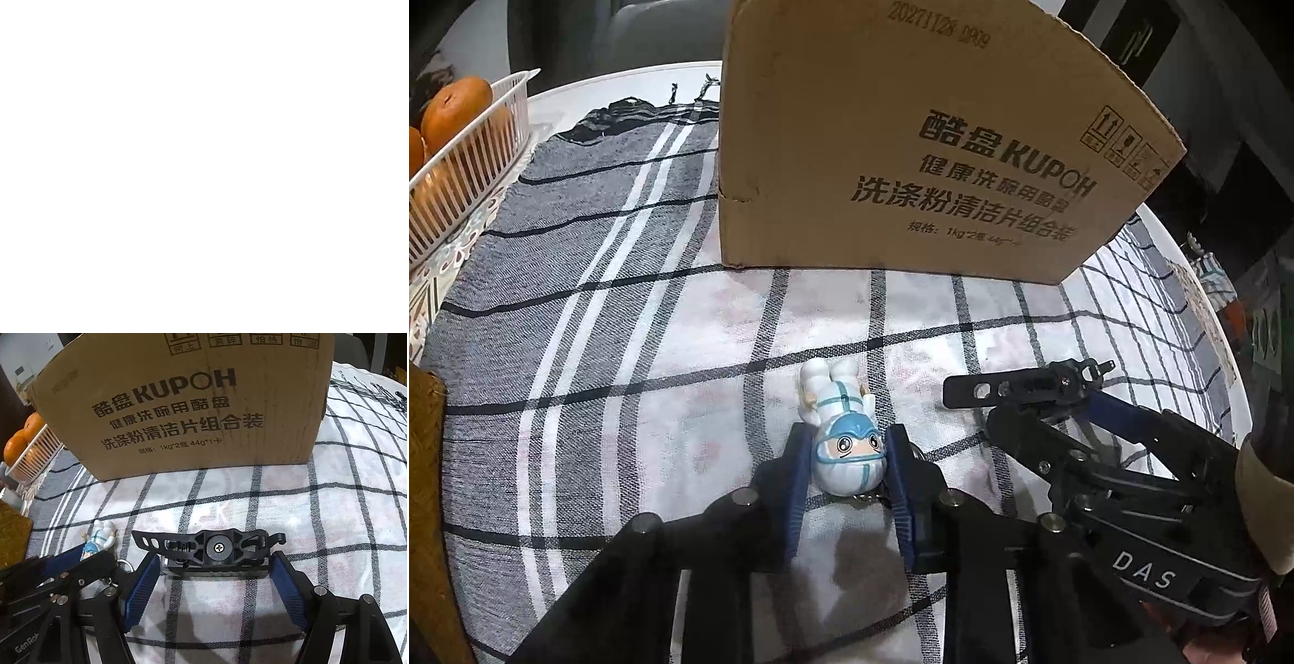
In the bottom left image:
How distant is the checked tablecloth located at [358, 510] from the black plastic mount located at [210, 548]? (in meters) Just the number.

0.129

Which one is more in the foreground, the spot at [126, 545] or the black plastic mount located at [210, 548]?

black plastic mount located at [210, 548]

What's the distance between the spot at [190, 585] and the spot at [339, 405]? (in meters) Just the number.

0.301

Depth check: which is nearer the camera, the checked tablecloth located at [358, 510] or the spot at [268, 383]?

spot at [268, 383]

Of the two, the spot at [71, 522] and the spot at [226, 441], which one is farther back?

spot at [71, 522]

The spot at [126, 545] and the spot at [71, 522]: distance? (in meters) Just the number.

0.102

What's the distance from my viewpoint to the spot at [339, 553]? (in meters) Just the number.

0.101

